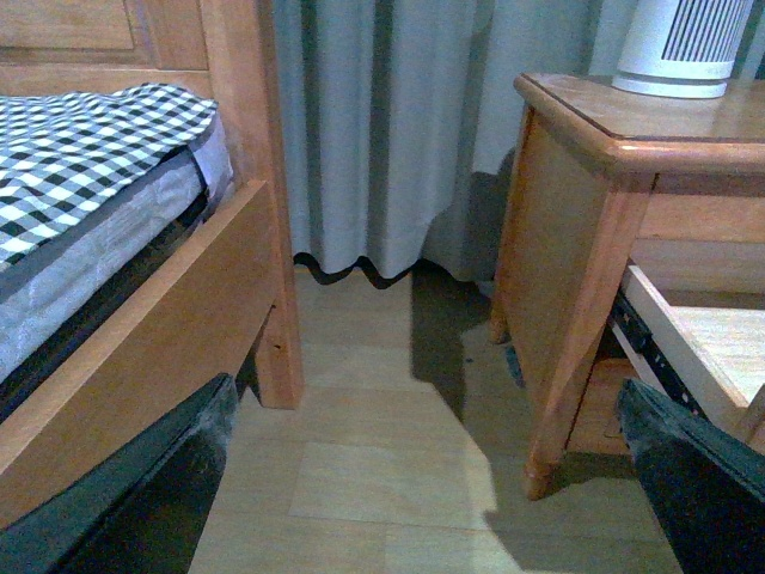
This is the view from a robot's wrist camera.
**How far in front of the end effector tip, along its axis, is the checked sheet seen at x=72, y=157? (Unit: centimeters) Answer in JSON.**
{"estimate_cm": 24.5}

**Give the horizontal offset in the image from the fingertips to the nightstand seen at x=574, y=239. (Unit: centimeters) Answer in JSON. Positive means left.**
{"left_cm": -18.9}

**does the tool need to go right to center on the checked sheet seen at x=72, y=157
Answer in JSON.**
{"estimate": false}

